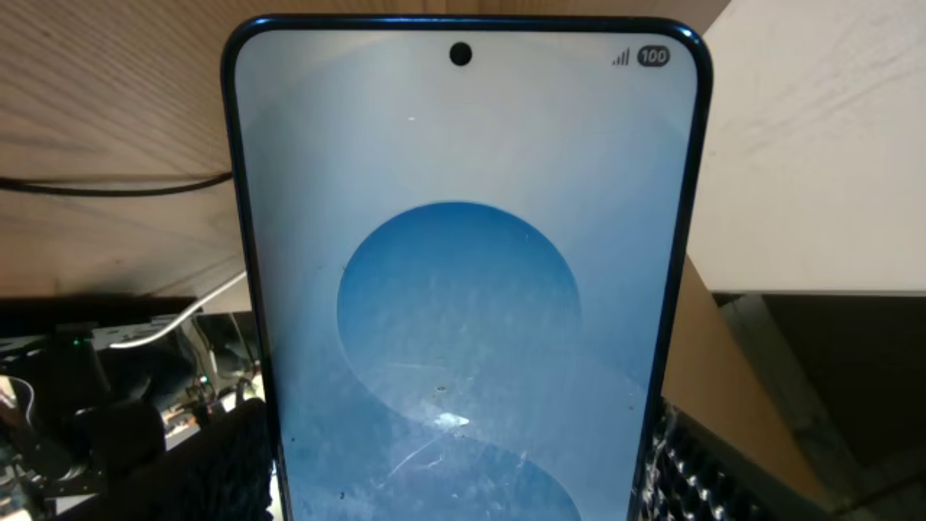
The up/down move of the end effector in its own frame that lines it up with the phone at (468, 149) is 0.056m up.
